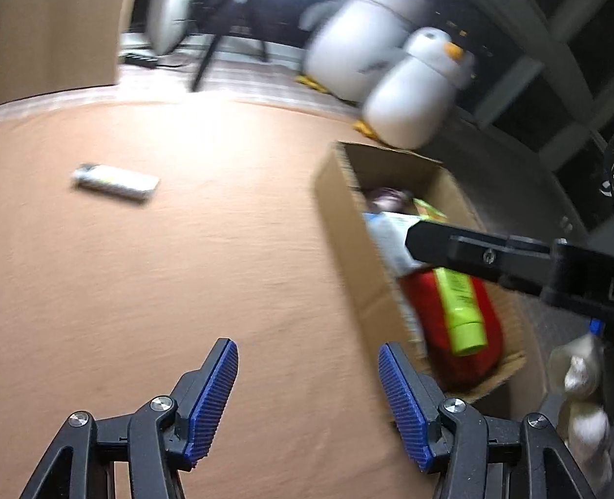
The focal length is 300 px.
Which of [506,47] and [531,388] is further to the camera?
[506,47]

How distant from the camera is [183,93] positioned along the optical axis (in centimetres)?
34.2

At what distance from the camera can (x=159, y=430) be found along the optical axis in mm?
61

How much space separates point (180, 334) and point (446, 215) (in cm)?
32.6

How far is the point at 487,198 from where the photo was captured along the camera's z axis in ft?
1.748

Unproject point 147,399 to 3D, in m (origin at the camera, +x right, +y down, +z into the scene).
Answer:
(-0.109, 0.100, 0.166)

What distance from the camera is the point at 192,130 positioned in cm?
30.8

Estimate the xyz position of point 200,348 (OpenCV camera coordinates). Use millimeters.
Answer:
(-77, 71, 200)

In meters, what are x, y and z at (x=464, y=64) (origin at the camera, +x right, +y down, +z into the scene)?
(0.215, -0.258, 0.315)

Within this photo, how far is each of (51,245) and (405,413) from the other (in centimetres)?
27.2

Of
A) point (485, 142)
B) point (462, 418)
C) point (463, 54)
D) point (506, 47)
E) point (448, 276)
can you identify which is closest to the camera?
point (462, 418)

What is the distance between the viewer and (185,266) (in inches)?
8.94

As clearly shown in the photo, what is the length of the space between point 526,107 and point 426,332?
109.4 cm

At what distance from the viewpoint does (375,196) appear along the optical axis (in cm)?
32.0

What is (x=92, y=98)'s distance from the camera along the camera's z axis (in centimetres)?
28.1

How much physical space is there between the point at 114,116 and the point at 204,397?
0.344 m

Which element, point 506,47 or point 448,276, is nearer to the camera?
point 448,276

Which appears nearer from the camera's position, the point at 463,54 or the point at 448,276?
the point at 448,276

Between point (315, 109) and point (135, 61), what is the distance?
0.983 ft

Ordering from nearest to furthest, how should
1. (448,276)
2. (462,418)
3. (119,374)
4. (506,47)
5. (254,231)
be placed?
(462,418) < (119,374) < (448,276) < (254,231) < (506,47)

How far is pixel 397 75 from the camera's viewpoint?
35.8cm

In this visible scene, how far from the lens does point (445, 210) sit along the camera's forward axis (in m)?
0.352

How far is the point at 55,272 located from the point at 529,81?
1.100 metres
